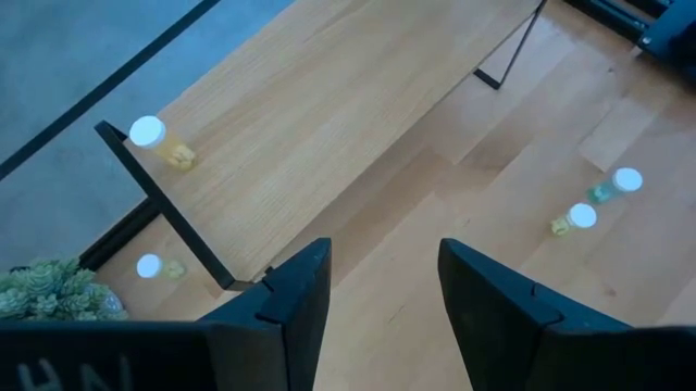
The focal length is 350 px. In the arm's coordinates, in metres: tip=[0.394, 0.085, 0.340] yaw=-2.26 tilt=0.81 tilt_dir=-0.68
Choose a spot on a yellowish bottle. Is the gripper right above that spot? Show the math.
Yellowish bottle: pixel (153, 137)
Going straight down, the gripper lands at: (363, 342)
Error right in the image ≈ -0.165 m
Error up in the image ≈ 0.132 m
Image right, in the arm's axes = (cos(yaw), sin(yaw)) = (cos(-2.26), sin(-2.26)) = (-0.636, -0.772)
Image up, in the arm's axes = (-sin(yaw), cos(yaw)) = (0.772, -0.636)
Move = error right · image right + error up · image up = -0.165 · (-0.636, -0.772) + 0.132 · (0.772, -0.636) = (0.207, 0.043) m
New position = tip + move = (0.394, 0.085) + (0.207, 0.043) = (0.601, 0.128) m
Distance to move = √(0.207² + 0.043²) = 0.211 m
Lined up (within 0.02 m)? 0.211 ≥ 0.02, so no
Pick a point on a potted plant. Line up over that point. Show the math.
Potted plant: pixel (49, 291)
Going straight down, the gripper lands at: (363, 342)
Error right in the image ≈ -0.308 m
Error up in the image ≈ 0.038 m
Image right, in the arm's axes = (cos(yaw), sin(yaw)) = (cos(-2.26), sin(-2.26)) = (-0.636, -0.772)
Image up, in the arm's axes = (-sin(yaw), cos(yaw)) = (0.772, -0.636)
Move = error right · image right + error up · image up = -0.308 · (-0.636, -0.772) + 0.038 · (0.772, -0.636) = (0.225, 0.214) m
New position = tip + move = (0.394, 0.085) + (0.225, 0.214) = (0.619, 0.299) m
Distance to move = √(0.225² + 0.214²) = 0.311 m
Lined up already (within 0.02 m)? 0.311 ≥ 0.02, so no
